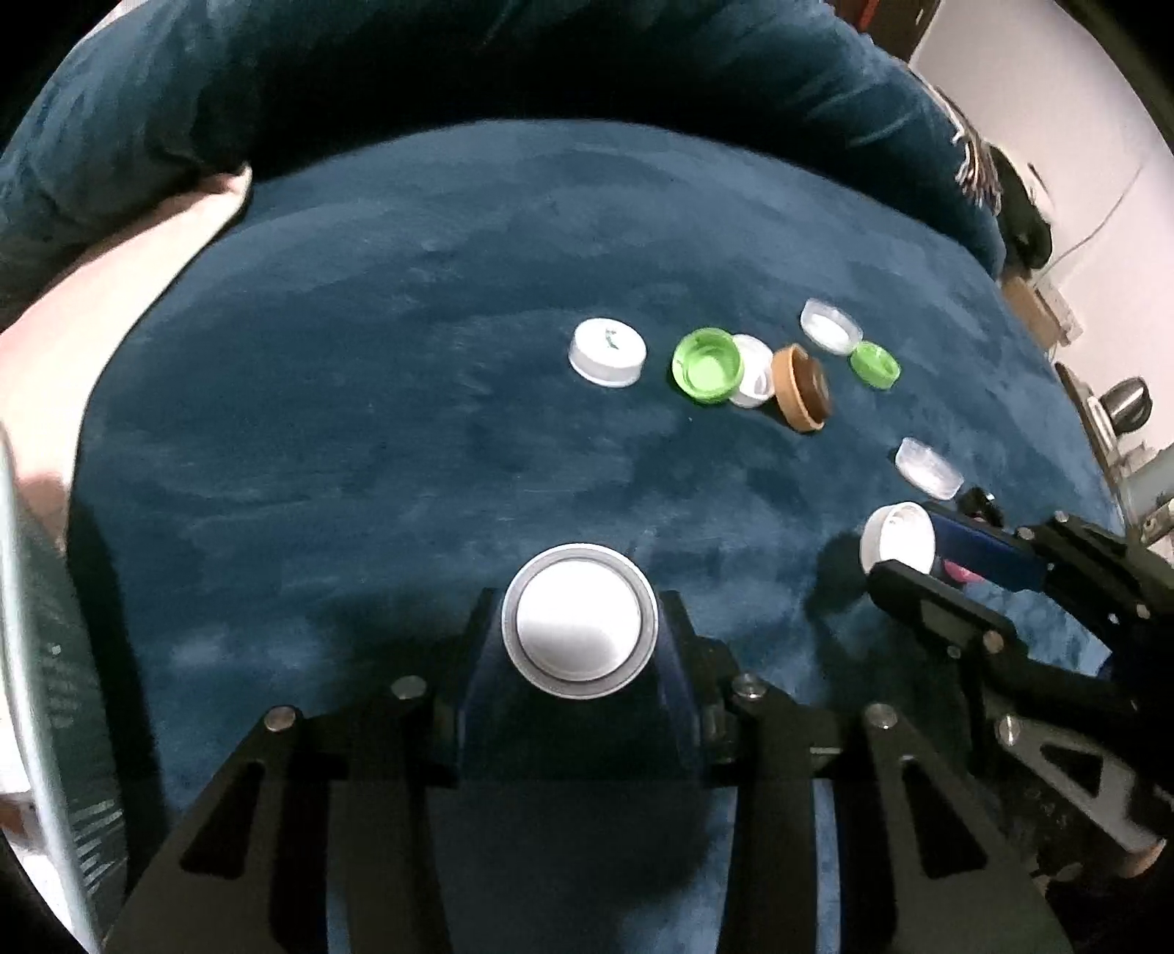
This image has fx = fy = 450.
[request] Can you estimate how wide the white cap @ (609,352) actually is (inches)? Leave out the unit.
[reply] 1.2
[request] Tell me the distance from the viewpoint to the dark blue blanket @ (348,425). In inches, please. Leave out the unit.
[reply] 6.0
